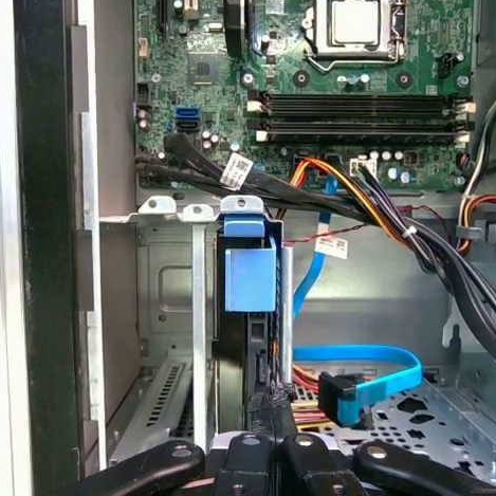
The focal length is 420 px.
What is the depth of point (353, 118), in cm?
30.2
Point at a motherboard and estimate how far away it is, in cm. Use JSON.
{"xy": [271, 75], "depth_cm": 30.1}
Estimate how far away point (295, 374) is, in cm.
23.4
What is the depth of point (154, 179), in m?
0.297
